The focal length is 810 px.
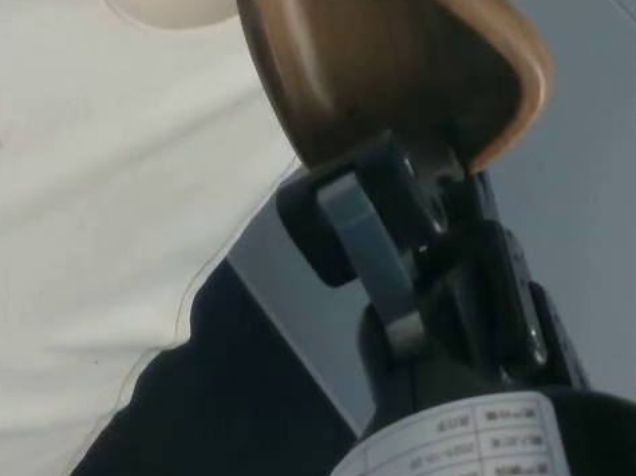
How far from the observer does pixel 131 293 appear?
65.3cm

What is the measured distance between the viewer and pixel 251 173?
24.05 inches

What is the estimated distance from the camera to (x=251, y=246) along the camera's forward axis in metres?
0.981

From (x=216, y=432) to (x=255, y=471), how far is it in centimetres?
10.0

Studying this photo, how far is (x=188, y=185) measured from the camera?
22.46 inches

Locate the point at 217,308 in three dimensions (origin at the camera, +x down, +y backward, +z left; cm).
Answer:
(8.4, -96.8, 12.0)

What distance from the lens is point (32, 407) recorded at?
2.342 ft

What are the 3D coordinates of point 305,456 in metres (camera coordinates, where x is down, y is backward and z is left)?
(0.309, -1.134, 0.017)

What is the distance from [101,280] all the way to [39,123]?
7.83 inches

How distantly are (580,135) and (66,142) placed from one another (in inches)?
21.44

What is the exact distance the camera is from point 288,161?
2.078 feet

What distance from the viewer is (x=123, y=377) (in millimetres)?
792

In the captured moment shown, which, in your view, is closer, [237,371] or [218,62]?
[218,62]

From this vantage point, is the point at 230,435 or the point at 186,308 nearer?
the point at 186,308

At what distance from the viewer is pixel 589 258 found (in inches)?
34.80

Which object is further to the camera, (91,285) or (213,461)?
(213,461)

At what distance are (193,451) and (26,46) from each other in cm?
77.4
